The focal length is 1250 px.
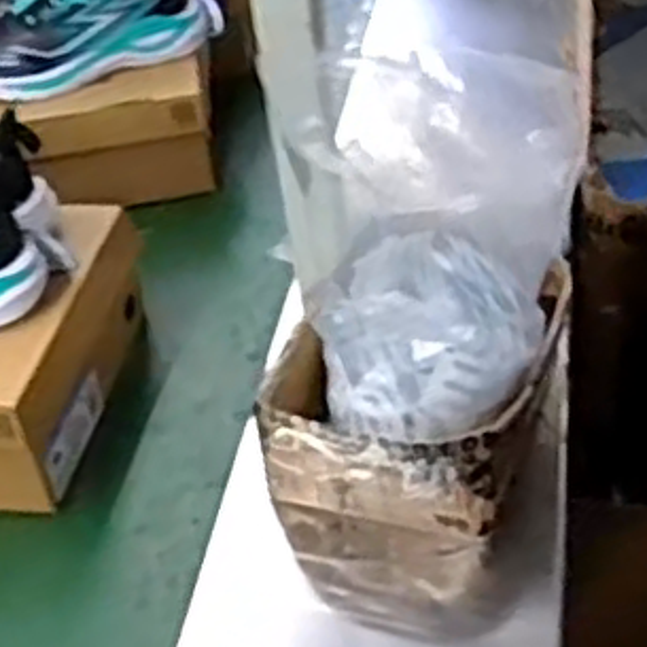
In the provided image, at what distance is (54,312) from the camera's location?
0.940 meters

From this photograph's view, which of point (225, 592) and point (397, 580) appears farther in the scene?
point (225, 592)

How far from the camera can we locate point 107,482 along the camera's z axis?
958 millimetres

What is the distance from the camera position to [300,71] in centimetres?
82.2

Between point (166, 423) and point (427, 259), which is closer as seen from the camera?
point (427, 259)

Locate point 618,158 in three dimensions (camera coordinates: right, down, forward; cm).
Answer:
(27.5, -15.4, 114.5)

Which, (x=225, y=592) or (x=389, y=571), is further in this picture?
(x=225, y=592)

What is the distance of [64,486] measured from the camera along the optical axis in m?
0.937

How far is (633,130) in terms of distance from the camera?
1.171 metres

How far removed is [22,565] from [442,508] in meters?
0.318

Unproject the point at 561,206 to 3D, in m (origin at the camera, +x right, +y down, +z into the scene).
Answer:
(0.215, -0.106, 1.117)

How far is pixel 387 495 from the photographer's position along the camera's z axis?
81.9cm

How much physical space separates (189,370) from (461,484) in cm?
33.9

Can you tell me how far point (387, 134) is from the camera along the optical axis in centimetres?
117.4

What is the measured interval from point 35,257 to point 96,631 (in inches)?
10.58

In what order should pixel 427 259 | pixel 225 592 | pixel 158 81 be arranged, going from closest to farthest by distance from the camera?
pixel 427 259 → pixel 158 81 → pixel 225 592

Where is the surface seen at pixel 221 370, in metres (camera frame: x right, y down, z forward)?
(-0.083, 0.038, 1.030)

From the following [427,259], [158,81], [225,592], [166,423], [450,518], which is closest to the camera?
[450,518]

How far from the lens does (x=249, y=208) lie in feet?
3.919

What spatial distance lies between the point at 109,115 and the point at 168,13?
13.4 cm

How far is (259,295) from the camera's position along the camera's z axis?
1.085m

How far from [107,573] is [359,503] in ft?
0.645

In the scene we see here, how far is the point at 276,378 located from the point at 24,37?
52.6cm
